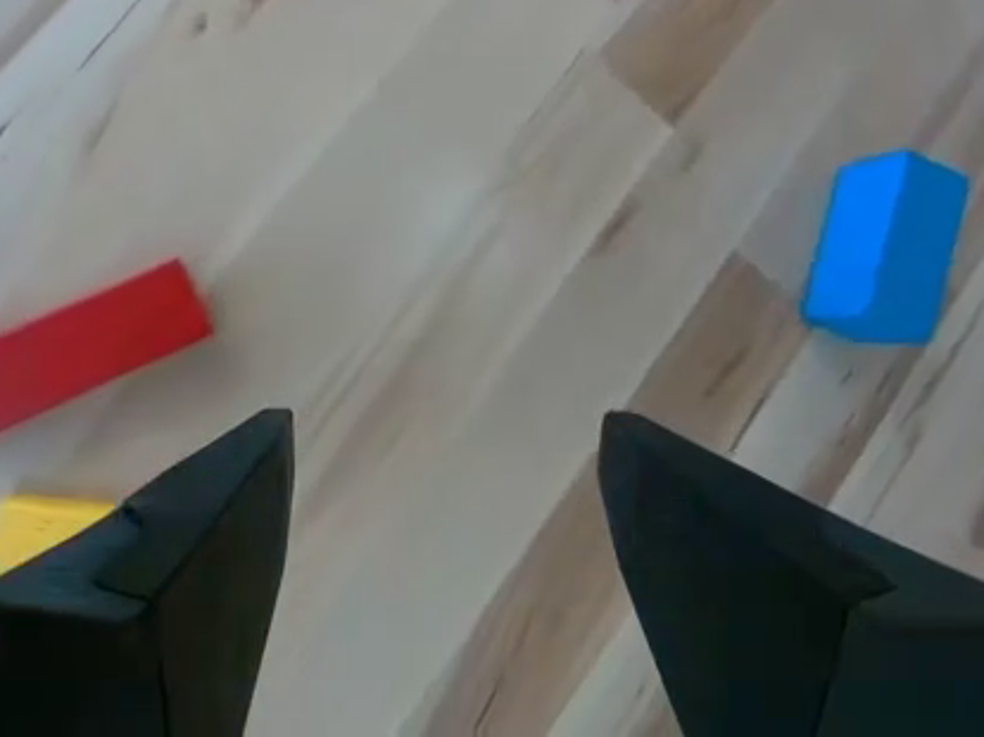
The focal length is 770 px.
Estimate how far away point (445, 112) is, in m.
0.257
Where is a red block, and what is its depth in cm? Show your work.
Location: (70, 348)
Edges: (52, 310), (88, 390)
Apparent size = sqrt((88 - 52)**2 + (390 - 310)**2) = 88 px
Physical size ~ 2.5 cm
Depth = focal length * physical size / apparent size = 770 * 2.5 / 88 = 21.9 cm
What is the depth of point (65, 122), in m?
0.232
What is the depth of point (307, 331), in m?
0.245
